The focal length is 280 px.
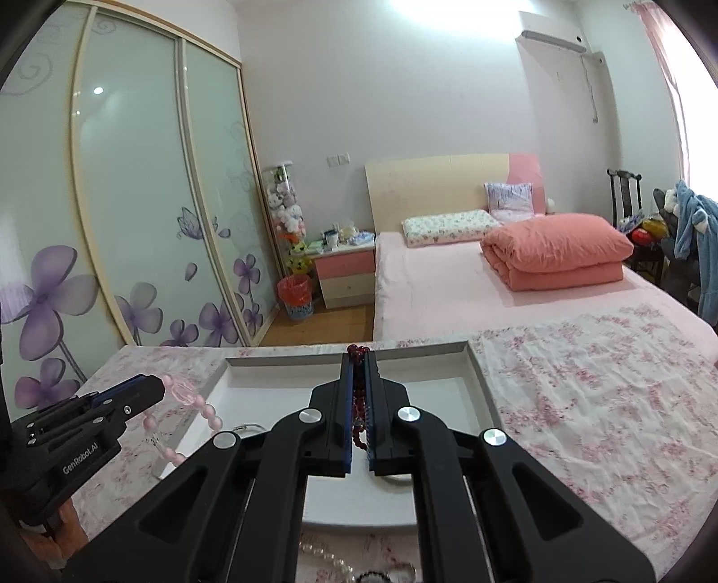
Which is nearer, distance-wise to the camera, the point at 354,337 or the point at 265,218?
the point at 354,337

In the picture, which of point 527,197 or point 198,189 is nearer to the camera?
point 198,189

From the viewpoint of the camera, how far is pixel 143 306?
3.120 feet

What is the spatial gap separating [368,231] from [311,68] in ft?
5.070

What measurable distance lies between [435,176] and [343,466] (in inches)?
87.89

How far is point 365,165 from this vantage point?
2069 mm

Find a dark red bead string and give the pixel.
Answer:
(359, 403)

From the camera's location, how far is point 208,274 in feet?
4.849

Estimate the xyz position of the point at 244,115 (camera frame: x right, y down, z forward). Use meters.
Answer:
(-0.976, -1.505, 1.877)

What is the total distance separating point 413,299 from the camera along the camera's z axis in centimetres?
117.7

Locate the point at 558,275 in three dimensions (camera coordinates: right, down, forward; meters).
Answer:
(0.856, -0.068, 0.958)

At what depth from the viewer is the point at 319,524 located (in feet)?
0.468

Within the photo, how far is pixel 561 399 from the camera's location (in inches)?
8.89

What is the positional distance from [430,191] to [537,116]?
1.311 metres

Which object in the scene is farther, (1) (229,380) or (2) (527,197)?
(2) (527,197)

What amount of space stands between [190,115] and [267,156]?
0.930 metres

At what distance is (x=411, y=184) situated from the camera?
2.034 meters

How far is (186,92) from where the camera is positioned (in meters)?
1.103
